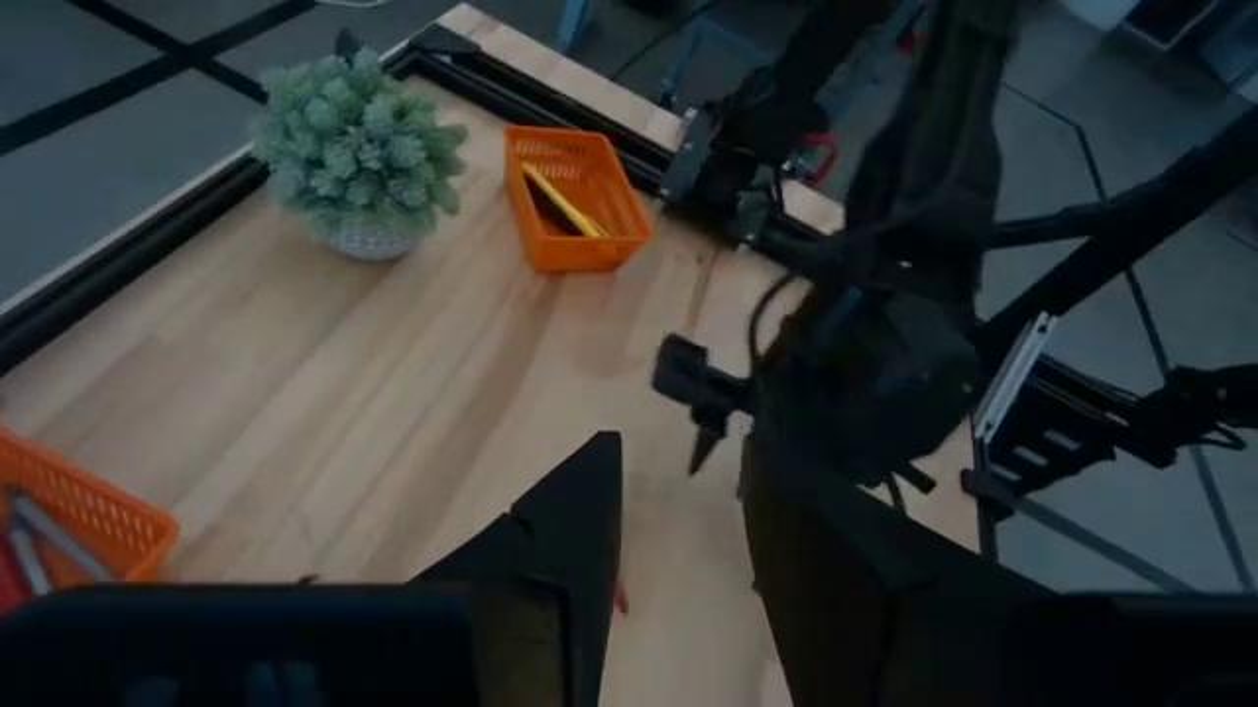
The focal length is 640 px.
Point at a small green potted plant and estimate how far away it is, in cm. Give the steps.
Location: (356, 148)
Edge pixels: (303, 212), (405, 89)
Size in the image = √((405 − 303)² + (212 − 89)²) = 160 px
True size ≈ 11.5 cm
Distance from the camera = focal length × true size ÷ size in the image = 640 × 11.5 ÷ 160 = 46.0 cm
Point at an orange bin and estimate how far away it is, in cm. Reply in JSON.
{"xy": [574, 158], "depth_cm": 66.2}
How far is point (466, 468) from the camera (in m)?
0.461
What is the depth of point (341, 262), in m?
0.525
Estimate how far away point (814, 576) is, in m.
0.076
